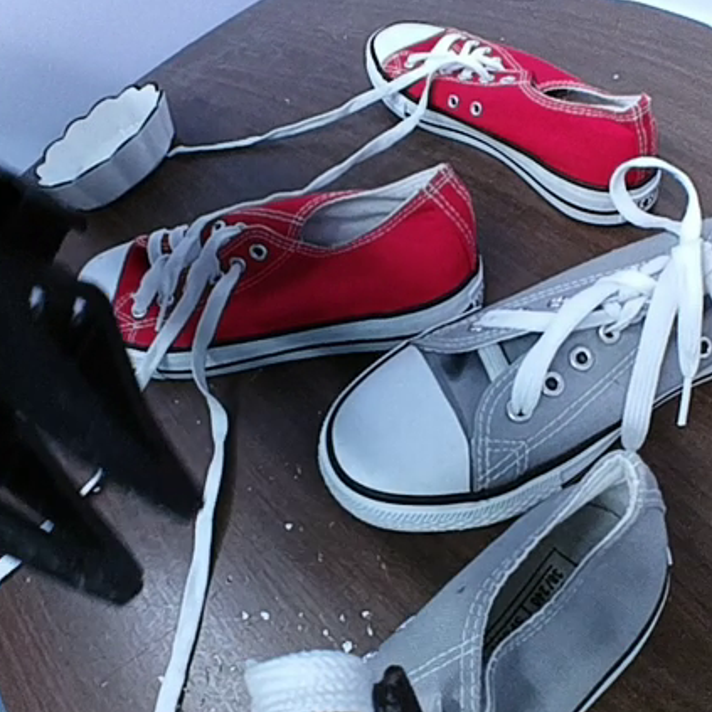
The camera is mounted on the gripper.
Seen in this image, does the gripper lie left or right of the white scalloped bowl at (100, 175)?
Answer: right
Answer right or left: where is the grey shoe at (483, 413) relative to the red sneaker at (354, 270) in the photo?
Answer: right
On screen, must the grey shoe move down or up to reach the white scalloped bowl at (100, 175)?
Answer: up
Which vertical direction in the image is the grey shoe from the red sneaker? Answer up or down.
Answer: down
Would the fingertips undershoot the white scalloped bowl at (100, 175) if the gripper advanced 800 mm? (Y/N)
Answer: N
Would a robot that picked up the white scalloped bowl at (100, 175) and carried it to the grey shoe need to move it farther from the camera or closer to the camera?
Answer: closer
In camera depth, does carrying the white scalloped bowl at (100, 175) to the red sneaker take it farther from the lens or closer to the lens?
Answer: closer
